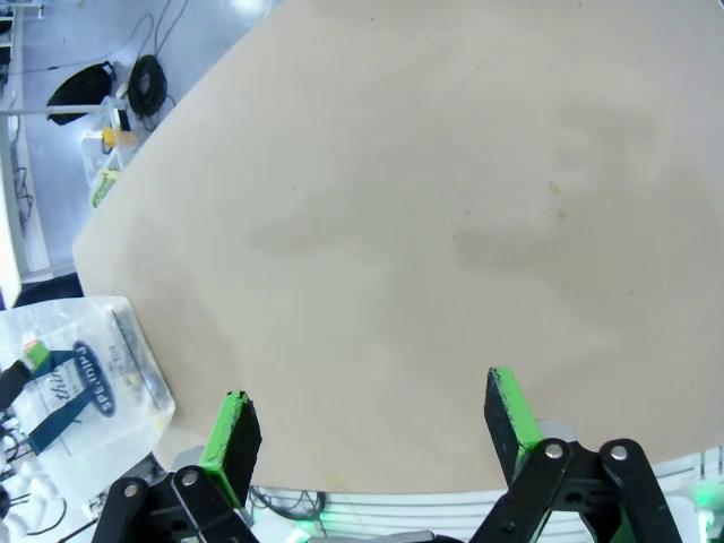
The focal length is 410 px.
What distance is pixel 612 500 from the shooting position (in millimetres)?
72

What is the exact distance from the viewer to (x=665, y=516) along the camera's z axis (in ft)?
0.180
